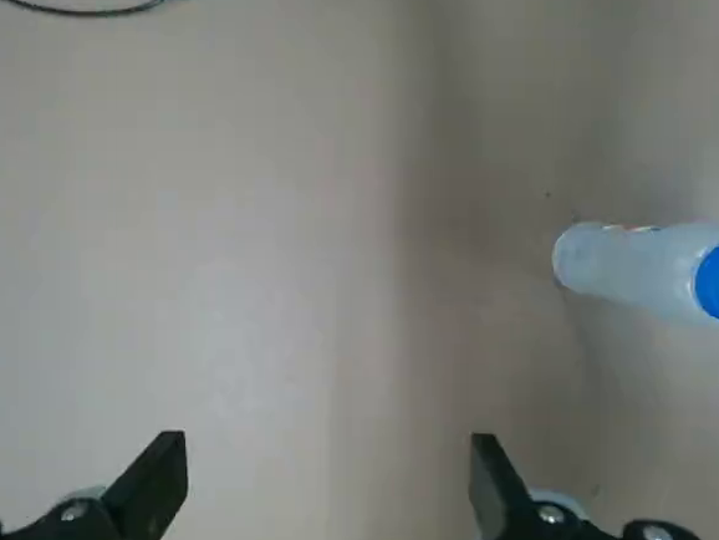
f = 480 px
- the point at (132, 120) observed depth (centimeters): 56.2
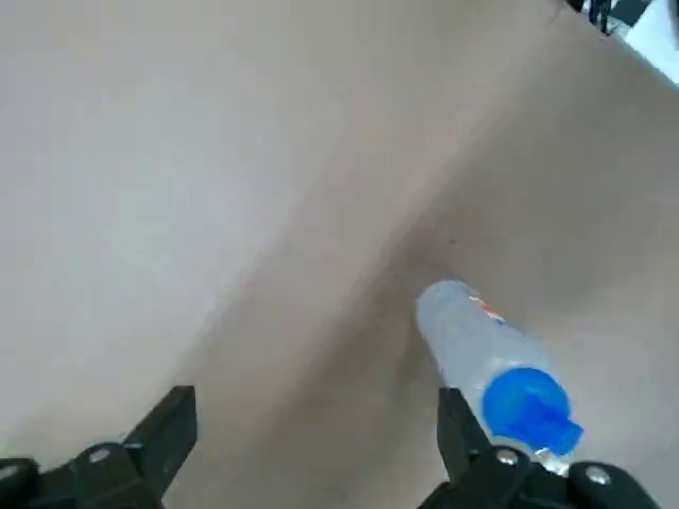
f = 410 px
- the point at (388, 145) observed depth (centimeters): 50.2
